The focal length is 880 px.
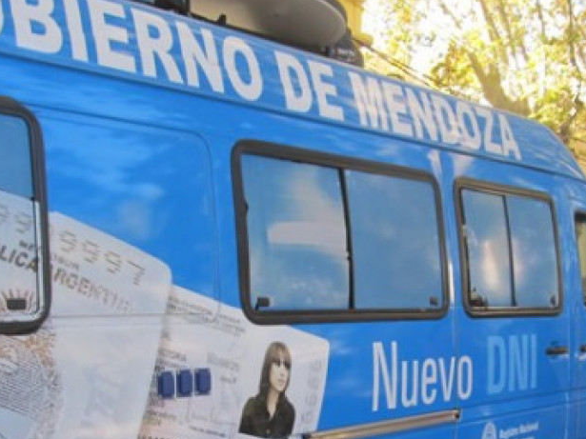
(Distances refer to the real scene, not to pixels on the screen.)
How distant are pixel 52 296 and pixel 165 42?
1.04 metres

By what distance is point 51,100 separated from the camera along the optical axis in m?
2.79

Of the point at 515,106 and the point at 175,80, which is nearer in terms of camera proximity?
the point at 175,80

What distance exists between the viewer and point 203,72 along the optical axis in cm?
330

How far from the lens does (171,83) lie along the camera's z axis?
3.16m

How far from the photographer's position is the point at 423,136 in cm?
436

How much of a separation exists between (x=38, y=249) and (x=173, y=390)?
687mm

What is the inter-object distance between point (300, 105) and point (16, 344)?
5.32ft

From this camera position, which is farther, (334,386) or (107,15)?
(334,386)

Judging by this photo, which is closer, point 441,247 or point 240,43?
point 240,43

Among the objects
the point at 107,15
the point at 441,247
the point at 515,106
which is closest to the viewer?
the point at 107,15

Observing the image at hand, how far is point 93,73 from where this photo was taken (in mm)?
2928

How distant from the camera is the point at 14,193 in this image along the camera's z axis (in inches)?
105

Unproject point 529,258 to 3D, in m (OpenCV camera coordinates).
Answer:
(1.35, 0.22, 5.04)

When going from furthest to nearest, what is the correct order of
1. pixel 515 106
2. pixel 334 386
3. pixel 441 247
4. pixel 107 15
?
pixel 515 106 > pixel 441 247 > pixel 334 386 > pixel 107 15

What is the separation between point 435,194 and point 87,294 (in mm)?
2106

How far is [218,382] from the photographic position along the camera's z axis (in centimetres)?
315

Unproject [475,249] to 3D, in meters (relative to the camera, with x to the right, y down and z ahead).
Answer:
(0.95, 0.16, 4.60)

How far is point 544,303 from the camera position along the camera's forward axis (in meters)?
5.08

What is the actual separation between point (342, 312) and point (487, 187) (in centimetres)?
148

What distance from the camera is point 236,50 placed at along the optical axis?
350cm

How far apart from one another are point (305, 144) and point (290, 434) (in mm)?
1185

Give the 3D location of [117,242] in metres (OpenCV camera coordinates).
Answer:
(-0.57, 0.08, 2.90)
